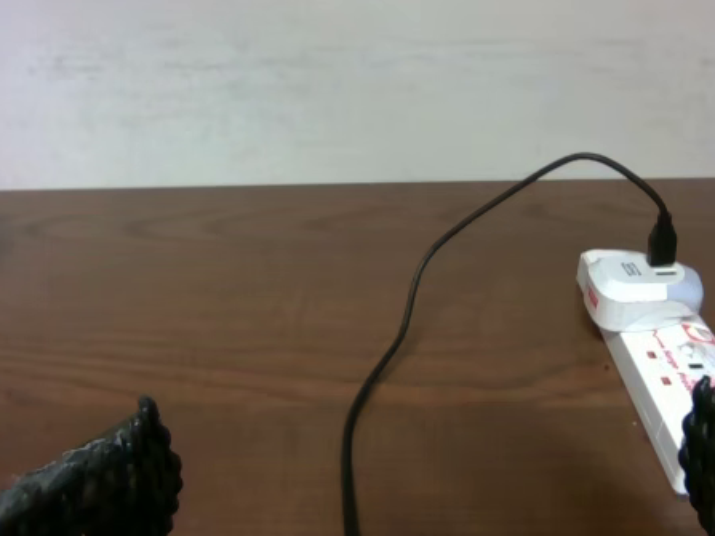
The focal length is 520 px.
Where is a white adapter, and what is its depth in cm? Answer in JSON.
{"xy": [642, 296], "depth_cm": 32.3}
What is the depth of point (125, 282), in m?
0.453
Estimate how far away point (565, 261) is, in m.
0.459
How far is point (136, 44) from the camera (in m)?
0.545
